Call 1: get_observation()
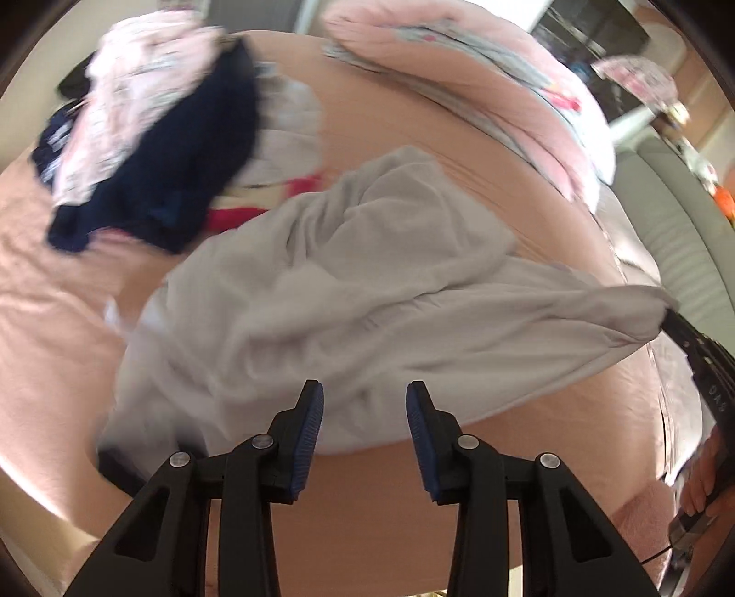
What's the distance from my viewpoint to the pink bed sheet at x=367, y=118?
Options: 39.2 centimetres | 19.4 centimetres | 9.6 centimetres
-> 39.2 centimetres
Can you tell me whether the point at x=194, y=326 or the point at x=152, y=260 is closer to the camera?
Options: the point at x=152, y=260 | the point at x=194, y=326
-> the point at x=194, y=326
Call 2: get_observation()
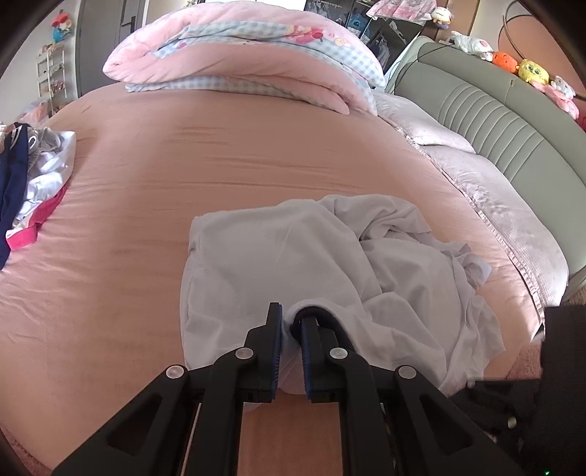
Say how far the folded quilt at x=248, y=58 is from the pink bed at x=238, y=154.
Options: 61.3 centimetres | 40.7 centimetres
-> 40.7 centimetres
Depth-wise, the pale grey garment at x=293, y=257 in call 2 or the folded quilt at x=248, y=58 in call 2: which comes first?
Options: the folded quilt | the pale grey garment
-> the pale grey garment
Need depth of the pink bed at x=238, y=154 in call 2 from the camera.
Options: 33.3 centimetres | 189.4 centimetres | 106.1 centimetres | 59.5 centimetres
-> 33.3 centimetres
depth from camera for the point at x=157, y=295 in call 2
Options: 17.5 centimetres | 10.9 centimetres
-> 17.5 centimetres
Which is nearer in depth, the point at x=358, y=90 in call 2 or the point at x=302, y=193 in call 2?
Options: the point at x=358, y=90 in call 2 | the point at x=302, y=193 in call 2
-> the point at x=302, y=193 in call 2
